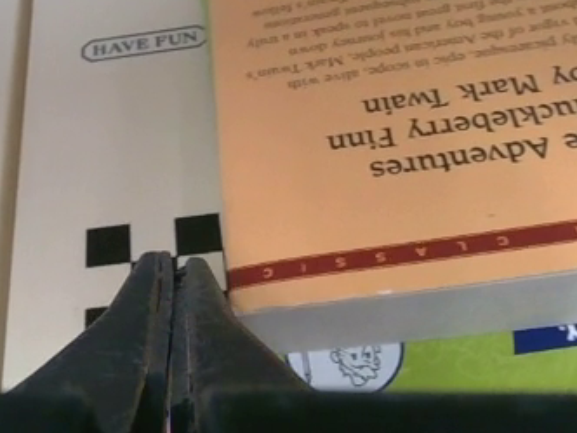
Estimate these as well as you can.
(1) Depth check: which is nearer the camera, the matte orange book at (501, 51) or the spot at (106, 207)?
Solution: The matte orange book at (501, 51).
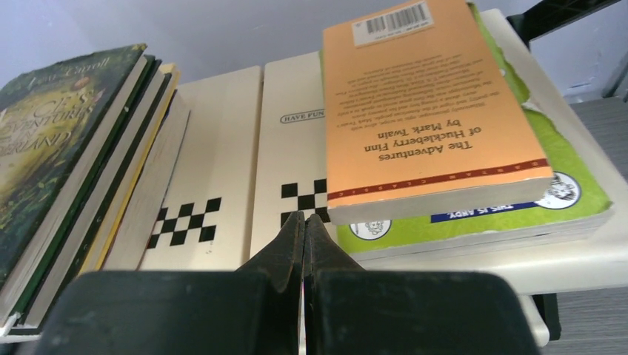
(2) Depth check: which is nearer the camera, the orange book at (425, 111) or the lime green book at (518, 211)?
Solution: The lime green book.
